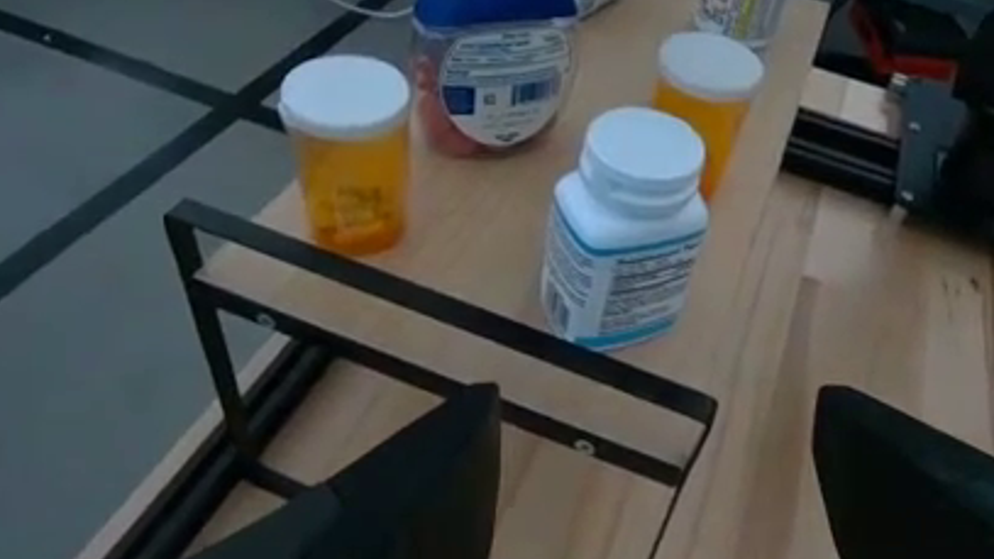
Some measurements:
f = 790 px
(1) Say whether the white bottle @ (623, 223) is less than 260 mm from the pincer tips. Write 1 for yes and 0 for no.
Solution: 1
